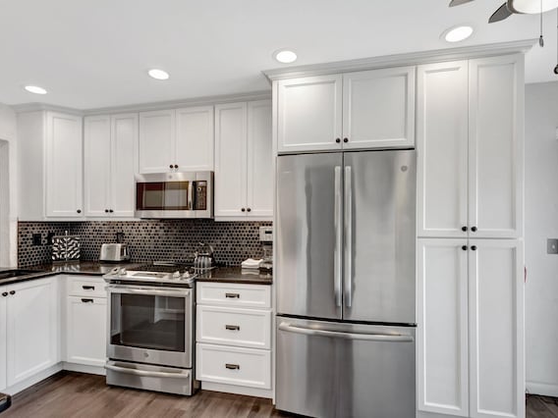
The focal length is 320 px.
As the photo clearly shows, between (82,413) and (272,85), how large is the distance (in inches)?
109

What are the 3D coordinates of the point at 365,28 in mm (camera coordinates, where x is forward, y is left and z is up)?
(1830, -495, 1025)

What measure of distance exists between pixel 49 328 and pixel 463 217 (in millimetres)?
3427

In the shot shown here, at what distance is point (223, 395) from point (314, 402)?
2.55ft

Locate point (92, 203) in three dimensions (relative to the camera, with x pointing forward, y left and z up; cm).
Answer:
(330, 190, 5)

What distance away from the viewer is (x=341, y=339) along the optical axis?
2.16 meters

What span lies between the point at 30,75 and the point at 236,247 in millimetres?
2161

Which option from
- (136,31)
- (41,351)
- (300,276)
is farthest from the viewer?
(41,351)

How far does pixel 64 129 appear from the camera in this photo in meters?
3.24

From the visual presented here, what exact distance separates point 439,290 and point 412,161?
87 cm

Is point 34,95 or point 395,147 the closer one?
point 395,147

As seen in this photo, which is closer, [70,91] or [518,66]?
[518,66]

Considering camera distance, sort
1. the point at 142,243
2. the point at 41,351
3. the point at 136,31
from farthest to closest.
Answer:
the point at 142,243 > the point at 41,351 > the point at 136,31

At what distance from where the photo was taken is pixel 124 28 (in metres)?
1.85

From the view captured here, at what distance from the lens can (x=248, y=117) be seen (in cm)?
286

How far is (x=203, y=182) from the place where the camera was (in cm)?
290

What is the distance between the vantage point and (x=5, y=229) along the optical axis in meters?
3.13

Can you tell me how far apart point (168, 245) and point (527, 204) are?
3.27 metres

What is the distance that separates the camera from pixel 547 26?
5.92 ft

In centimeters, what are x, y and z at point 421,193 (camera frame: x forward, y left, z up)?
(213, -95, 10)

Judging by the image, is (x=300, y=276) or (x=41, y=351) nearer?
(x=300, y=276)

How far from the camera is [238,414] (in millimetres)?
2314

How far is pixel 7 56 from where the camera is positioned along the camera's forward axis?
218 cm
